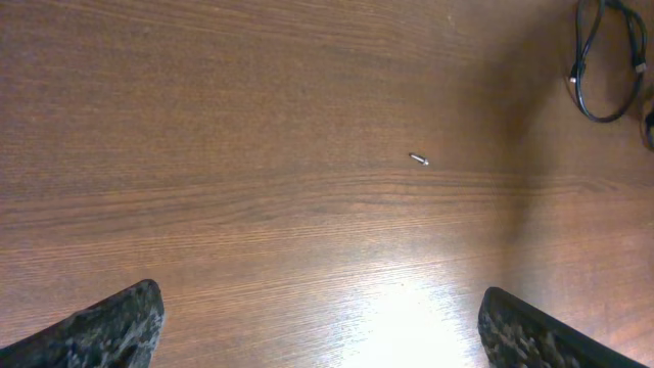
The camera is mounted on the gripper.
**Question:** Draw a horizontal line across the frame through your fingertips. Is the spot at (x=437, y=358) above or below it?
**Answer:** below

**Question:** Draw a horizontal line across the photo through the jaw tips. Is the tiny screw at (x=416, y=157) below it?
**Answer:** no

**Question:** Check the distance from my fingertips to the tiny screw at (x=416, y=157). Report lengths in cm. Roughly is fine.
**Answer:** 30 centimetres

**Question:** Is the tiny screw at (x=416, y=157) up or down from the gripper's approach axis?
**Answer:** down

